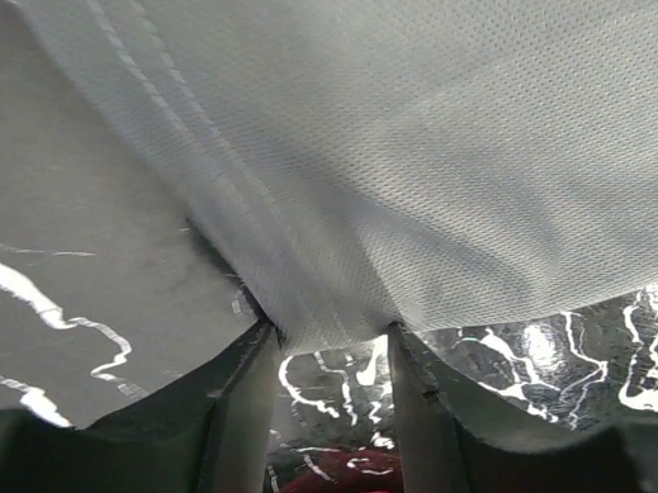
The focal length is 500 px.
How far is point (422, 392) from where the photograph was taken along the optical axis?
0.304ft

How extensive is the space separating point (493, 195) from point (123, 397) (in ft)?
0.44

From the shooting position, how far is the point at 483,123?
0.384 feet

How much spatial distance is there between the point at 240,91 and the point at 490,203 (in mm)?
67

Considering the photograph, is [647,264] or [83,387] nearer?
[647,264]

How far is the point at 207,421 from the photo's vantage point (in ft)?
0.25

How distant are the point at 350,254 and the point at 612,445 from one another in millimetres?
98

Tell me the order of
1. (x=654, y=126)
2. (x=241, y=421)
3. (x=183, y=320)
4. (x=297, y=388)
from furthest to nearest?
(x=297, y=388), (x=183, y=320), (x=654, y=126), (x=241, y=421)

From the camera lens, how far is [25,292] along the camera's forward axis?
135 mm

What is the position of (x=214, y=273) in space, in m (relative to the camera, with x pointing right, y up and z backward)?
(-0.032, -0.008, -0.139)

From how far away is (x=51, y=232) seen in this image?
125 millimetres

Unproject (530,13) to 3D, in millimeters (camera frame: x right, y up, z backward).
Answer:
(43, 49, -106)

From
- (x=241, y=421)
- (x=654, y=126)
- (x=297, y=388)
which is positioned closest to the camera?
(x=241, y=421)

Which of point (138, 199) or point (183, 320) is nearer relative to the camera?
point (138, 199)

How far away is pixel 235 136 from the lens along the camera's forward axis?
0.373 feet

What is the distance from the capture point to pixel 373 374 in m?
0.17

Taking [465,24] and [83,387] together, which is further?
[83,387]

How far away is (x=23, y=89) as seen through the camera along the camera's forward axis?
0.10 meters

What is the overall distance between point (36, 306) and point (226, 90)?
0.08 meters

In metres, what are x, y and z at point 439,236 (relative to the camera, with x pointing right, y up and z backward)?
(0.029, 0.003, -0.128)

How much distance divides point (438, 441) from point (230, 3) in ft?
0.30

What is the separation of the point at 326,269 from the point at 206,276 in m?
0.03

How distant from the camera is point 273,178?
0.12 m
